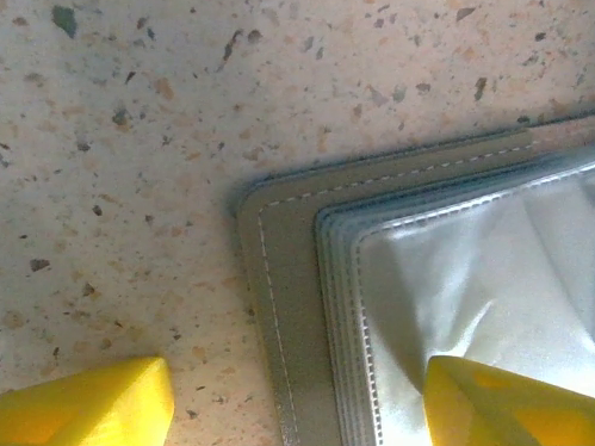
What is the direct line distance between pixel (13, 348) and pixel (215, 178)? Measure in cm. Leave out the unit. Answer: 4.8
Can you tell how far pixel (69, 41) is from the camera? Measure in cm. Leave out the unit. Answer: 6.8
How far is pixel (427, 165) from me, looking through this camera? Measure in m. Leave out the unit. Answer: 0.089
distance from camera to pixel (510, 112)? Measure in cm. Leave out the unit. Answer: 9.3
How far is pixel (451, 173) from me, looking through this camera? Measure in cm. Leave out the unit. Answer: 9.0
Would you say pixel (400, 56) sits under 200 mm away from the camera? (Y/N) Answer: Y
